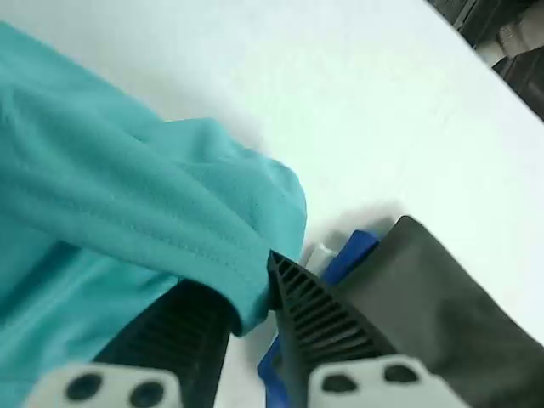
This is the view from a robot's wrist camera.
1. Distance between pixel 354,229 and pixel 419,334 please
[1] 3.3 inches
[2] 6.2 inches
1
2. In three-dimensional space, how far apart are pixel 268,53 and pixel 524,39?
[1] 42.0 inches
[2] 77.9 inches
1
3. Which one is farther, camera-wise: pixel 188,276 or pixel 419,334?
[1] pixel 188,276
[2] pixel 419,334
2
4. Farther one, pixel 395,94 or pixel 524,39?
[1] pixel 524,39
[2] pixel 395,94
1
